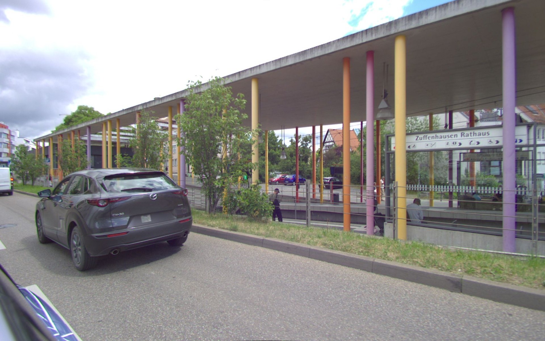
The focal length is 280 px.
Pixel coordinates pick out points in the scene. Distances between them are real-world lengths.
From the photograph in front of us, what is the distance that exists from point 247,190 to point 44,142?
162ft

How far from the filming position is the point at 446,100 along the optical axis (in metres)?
14.9

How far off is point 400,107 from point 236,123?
4603mm

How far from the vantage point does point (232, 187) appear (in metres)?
7.32

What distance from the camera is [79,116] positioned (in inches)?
2821

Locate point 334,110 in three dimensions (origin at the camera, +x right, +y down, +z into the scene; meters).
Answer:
(4.25, -3.67, 18.21)

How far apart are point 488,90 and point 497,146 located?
8.37 metres

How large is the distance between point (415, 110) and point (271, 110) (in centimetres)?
895

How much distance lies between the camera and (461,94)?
13.7 m

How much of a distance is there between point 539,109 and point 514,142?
135 feet

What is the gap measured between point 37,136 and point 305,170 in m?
43.2

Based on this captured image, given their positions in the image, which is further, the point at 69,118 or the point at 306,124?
the point at 69,118

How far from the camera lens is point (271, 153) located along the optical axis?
65.3 metres

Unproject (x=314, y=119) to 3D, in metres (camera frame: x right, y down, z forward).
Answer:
(3.53, -3.71, 21.51)

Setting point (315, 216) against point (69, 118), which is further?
point (69, 118)

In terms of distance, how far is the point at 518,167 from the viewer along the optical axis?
6.20 meters

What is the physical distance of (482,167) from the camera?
29.0 m

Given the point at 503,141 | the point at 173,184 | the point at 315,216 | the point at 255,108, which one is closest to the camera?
the point at 173,184

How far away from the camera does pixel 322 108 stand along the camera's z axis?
17769 millimetres

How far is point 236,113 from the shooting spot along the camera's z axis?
27.3ft

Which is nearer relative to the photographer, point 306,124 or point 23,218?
point 23,218

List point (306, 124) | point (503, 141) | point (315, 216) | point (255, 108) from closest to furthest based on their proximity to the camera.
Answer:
point (503, 141) < point (255, 108) < point (315, 216) < point (306, 124)

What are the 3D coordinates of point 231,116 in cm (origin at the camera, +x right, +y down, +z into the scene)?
(-107, -152, 830)
